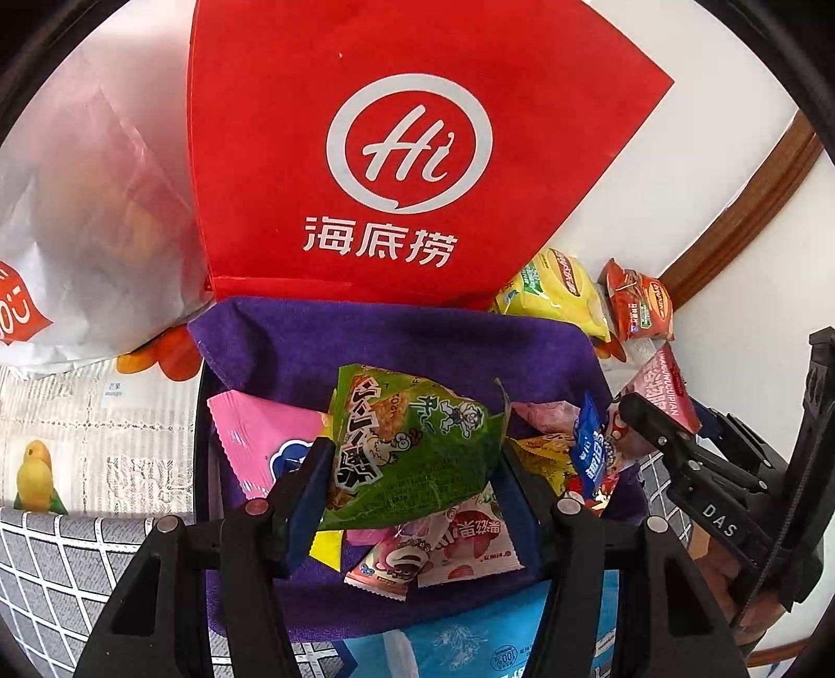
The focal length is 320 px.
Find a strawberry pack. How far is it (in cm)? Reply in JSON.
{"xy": [470, 543], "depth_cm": 16.5}
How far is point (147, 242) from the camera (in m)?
0.140
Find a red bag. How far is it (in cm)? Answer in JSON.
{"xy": [407, 157], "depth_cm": 13.8}
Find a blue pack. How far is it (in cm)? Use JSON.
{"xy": [593, 454], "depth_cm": 17.1}
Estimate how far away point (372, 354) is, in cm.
24.1
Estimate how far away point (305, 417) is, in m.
0.141
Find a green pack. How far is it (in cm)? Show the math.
Pixel: (413, 449)
Edges: (335, 446), (489, 477)
Apparent size = √((489 − 335)² + (477 − 446)²) = 157 px
Actual size ≈ 5.2 cm
Depth = focal length × actual size ÷ apparent size = 320 × 5.2 ÷ 157 = 10.6 cm
